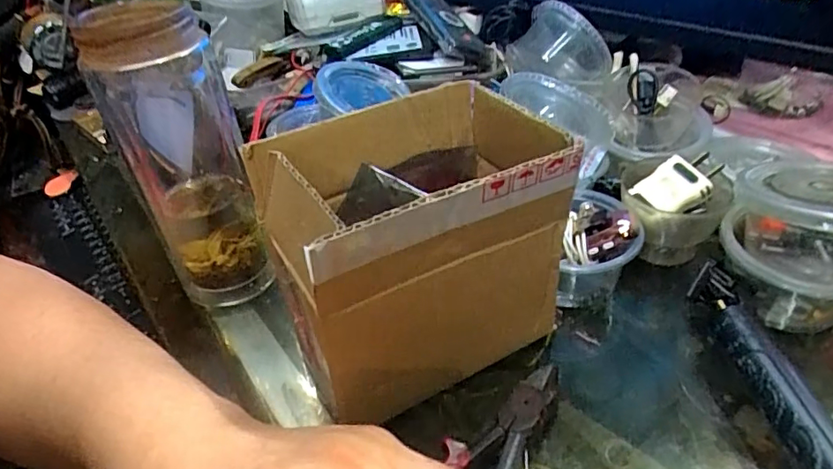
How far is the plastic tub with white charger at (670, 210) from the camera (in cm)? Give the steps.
Edges: (675, 154), (675, 266)
Real size ≈ 7.3 cm
Size in the image = 266 - 154 = 112 px
Focal length ≈ 530 px
Depth = focal length · real size / size in the image = 530 · 7.3 / 112 = 34.5 cm
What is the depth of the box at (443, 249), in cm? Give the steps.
Edges: (269, 250), (582, 154)
Real size ≈ 16.7 cm
Size in the image = √((582 - 269)² + (250 - 154)²) = 327 px
Depth = focal length · real size / size in the image = 530 · 16.7 / 327 = 27.1 cm
